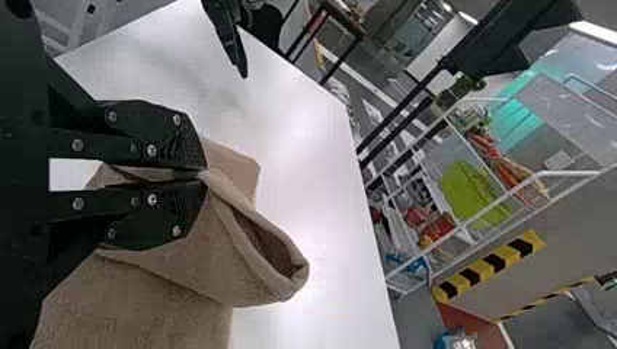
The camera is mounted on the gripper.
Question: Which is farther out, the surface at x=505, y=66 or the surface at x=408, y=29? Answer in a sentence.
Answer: Of the two, the surface at x=505, y=66 and the surface at x=408, y=29, the farther is the surface at x=408, y=29.

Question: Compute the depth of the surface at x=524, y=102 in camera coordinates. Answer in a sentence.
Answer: The surface at x=524, y=102 is at a depth of 1.84 metres.

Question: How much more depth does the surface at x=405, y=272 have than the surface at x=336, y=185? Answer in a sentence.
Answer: The distance from the camera to the surface at x=405, y=272 exceeds that to the surface at x=336, y=185 by 1.12 metres.

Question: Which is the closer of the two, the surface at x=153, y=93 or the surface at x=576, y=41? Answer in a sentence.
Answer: Of the surface at x=153, y=93 and the surface at x=576, y=41, the one in front from the camera's view is the surface at x=153, y=93.

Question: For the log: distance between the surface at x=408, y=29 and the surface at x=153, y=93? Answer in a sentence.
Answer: The surface at x=408, y=29 and the surface at x=153, y=93 sit about 11.49 metres from each other.

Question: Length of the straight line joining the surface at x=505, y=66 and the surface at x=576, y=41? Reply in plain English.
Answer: Straight-line distance, the surface at x=505, y=66 to the surface at x=576, y=41: 0.85 metres.

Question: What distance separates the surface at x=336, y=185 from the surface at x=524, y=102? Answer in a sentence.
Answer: The estimated distance from the surface at x=524, y=102 to the surface at x=336, y=185 is 1.70 metres.

